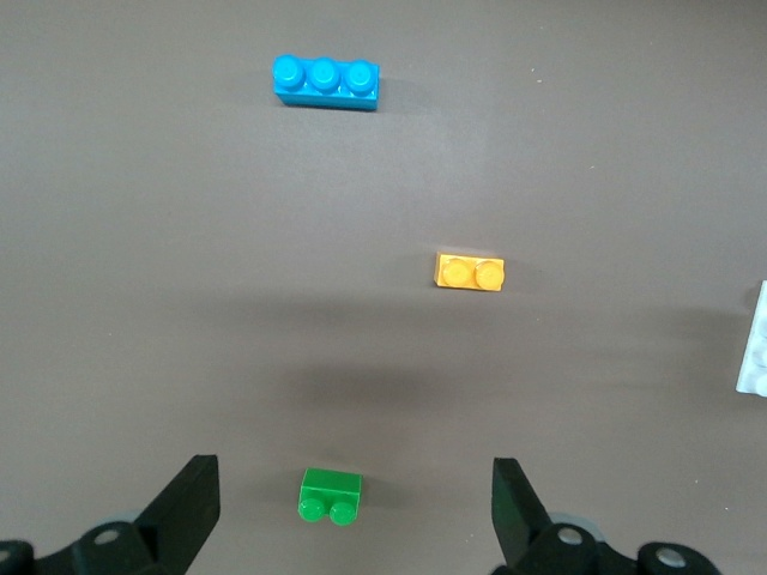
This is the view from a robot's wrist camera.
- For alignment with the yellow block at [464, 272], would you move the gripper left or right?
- Confirmed: right.
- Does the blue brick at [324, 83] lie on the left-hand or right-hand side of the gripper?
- Confirmed: left.
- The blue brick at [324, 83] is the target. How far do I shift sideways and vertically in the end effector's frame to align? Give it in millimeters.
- The alignment correction needed for the blue brick at [324, 83] in the gripper's frame is 46 mm left and 226 mm up.
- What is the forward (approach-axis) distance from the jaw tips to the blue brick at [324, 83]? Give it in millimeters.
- Around 267 mm to go.
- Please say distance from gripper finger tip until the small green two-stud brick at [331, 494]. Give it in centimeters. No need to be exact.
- Around 35 cm to the small green two-stud brick at [331, 494].
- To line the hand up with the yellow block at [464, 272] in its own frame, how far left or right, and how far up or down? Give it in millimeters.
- The sideways and vertical offset from the gripper's axis to the yellow block at [464, 272] is 83 mm right and 57 mm up.
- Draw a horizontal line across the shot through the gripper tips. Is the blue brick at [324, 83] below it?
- No.
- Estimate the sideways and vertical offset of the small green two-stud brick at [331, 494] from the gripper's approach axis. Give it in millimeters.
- To line the gripper up with the small green two-stud brick at [331, 494] in its own frame, it should move 49 mm left and 175 mm down.
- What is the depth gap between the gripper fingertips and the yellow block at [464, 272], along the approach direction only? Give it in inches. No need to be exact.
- Around 11 in forward.
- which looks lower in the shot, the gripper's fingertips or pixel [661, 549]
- In the shot, pixel [661, 549] appears lower than the gripper's fingertips.
